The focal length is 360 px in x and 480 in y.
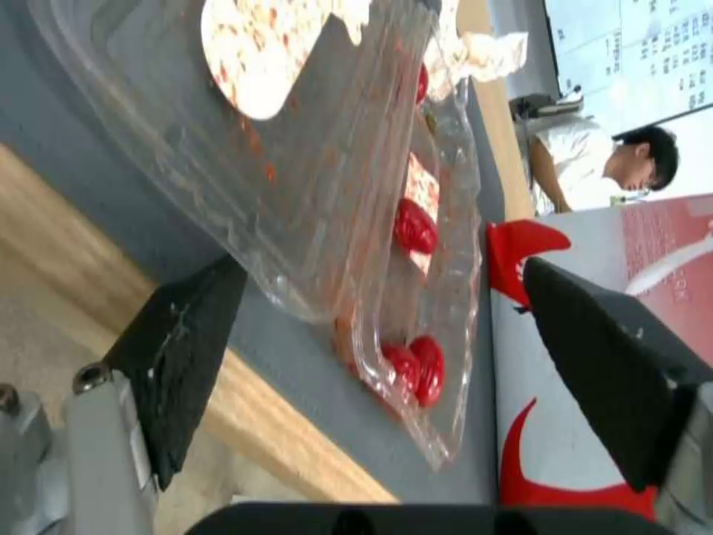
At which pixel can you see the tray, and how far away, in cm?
[320, 170], 16.4 cm

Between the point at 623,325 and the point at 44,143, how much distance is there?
0.139m

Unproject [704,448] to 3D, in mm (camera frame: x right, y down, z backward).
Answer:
(66, 26, -68)

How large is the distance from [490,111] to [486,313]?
273mm

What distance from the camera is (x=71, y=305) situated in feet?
0.293

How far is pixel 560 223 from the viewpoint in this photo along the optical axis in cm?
37.6

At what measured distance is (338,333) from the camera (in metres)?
0.165

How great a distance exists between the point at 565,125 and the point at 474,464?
2.016m

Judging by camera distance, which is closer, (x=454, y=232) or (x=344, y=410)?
(x=344, y=410)

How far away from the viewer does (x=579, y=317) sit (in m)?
0.097

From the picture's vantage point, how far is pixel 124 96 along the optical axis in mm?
98

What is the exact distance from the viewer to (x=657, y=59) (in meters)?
2.426

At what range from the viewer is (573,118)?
192.8cm

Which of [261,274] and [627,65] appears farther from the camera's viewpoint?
[627,65]

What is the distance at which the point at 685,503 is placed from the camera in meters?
0.070

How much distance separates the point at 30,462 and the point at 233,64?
0.096m

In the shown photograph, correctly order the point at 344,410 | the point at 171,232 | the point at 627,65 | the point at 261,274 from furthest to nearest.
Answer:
1. the point at 627,65
2. the point at 344,410
3. the point at 261,274
4. the point at 171,232

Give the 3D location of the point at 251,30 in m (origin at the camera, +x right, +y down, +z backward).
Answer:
(-0.036, -0.062, -0.125)
